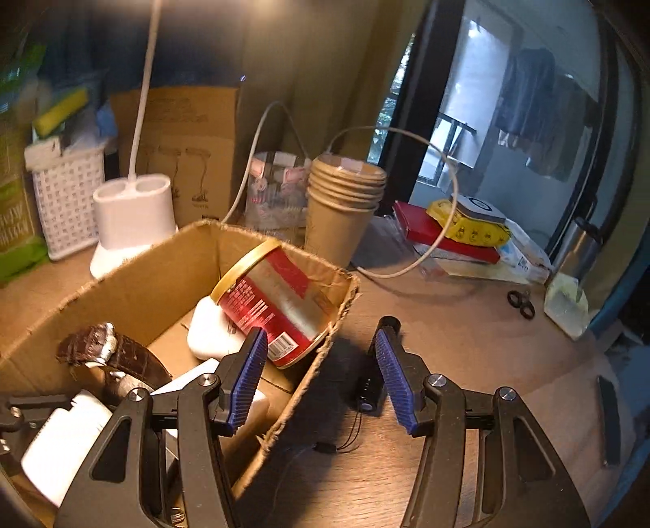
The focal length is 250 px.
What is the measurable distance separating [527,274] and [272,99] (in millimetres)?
519

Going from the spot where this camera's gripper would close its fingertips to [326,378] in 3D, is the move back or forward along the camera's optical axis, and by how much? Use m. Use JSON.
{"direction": "forward", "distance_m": 0.039}

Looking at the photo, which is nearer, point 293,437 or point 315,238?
point 293,437

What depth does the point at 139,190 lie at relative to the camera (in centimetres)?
19.9

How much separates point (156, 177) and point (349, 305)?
0.770 ft

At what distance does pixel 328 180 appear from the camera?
207 millimetres

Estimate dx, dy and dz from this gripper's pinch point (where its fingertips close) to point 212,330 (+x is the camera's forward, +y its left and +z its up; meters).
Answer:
(0.020, 0.072, -0.006)

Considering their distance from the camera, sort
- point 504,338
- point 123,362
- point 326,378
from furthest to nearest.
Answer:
point 504,338, point 326,378, point 123,362

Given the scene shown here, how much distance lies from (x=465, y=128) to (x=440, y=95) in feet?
6.35

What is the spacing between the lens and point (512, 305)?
28.6 centimetres

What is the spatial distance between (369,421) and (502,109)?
70.13 inches

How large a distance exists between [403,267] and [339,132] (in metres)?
0.21

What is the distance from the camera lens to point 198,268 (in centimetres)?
18.1

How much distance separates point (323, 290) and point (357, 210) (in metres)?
0.09

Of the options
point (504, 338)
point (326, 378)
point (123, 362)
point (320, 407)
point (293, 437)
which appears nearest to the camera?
point (123, 362)

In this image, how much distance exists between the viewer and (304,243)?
277mm

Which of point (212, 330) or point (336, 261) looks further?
point (336, 261)

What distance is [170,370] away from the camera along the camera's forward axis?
140mm

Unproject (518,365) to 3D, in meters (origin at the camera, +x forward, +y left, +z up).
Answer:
(0.198, -0.221, -0.111)

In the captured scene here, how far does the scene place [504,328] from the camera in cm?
24.6

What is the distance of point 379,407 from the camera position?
155 mm

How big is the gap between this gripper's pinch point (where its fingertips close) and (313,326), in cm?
0.7

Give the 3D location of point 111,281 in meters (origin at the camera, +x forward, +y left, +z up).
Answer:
(0.111, 0.126, -0.010)

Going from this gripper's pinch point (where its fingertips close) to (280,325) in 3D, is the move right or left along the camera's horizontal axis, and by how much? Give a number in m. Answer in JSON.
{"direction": "left", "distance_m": 0.023}

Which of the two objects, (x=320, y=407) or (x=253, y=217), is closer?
(x=320, y=407)

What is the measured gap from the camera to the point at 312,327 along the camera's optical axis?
0.13 m

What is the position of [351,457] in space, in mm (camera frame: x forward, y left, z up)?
(122, -19, -119)
